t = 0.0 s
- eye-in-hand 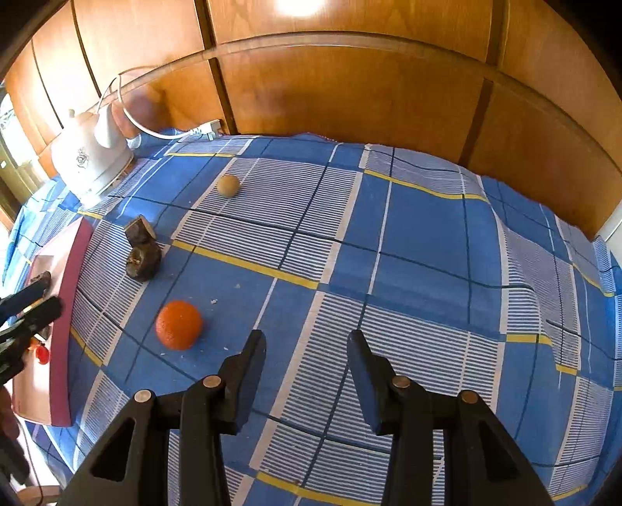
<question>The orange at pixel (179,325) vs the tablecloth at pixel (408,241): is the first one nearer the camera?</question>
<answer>Yes</answer>
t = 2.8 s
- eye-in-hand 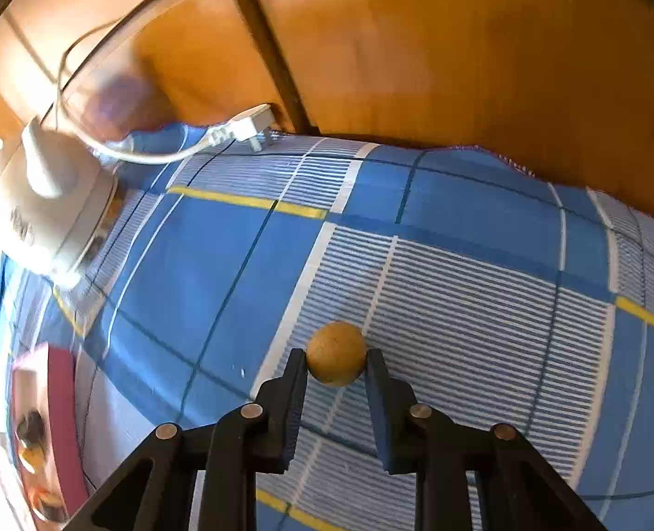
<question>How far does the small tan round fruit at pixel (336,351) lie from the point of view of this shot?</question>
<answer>About 108 mm</answer>
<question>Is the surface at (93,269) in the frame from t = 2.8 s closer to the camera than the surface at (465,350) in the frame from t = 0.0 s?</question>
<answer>No</answer>
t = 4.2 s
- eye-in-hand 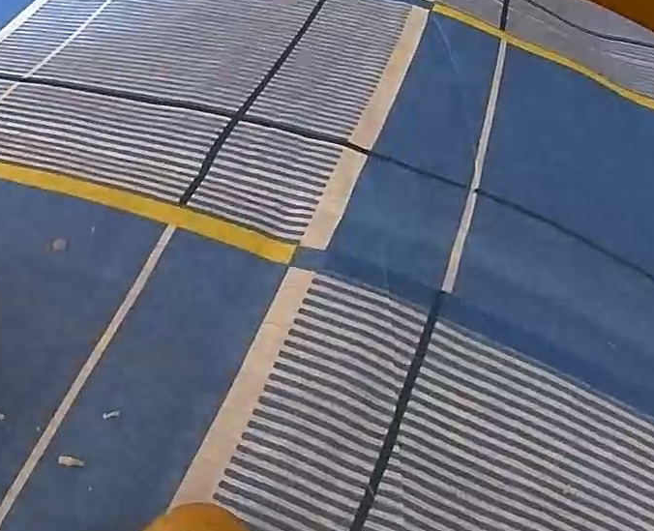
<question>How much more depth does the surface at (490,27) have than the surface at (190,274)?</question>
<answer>About 92 mm</answer>
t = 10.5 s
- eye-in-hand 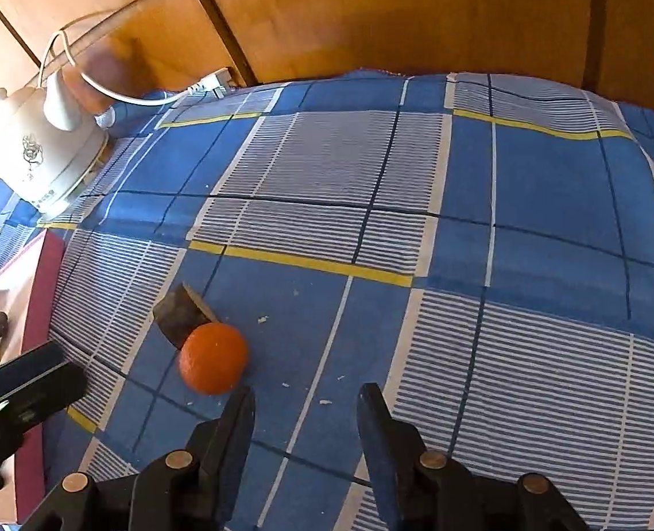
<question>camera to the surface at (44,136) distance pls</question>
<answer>About 302 mm</answer>
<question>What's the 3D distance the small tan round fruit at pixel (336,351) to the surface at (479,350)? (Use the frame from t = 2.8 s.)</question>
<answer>About 67 mm</answer>
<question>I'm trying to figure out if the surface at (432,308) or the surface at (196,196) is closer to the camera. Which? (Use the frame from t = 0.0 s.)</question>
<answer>The surface at (432,308)</answer>
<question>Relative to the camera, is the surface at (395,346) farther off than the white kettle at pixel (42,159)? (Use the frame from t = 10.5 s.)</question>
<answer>No</answer>
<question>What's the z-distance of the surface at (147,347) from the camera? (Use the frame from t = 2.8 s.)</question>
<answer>About 155 mm</answer>
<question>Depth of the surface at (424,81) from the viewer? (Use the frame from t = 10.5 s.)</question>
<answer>About 280 mm</answer>
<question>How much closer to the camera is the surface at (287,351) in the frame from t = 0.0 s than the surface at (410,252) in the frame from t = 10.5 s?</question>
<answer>33 mm</answer>
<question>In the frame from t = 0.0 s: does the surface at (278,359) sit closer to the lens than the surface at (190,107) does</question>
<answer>Yes</answer>
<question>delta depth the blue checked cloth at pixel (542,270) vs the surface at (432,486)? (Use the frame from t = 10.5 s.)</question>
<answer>About 107 mm</answer>
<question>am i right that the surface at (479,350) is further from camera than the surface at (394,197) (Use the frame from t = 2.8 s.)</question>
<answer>No</answer>
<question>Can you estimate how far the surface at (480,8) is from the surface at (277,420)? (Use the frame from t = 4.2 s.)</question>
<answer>About 218 mm</answer>
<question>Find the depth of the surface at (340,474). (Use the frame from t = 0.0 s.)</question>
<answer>About 119 mm</answer>
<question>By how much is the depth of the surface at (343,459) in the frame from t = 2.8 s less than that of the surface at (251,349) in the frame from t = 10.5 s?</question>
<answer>89 mm</answer>
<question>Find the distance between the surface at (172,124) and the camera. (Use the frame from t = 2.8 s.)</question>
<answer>About 261 mm</answer>
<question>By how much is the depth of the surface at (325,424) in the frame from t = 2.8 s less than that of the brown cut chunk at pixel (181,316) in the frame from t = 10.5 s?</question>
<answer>67 mm</answer>
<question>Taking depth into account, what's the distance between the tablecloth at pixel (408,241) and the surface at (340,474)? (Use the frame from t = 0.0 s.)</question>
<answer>About 203 mm</answer>
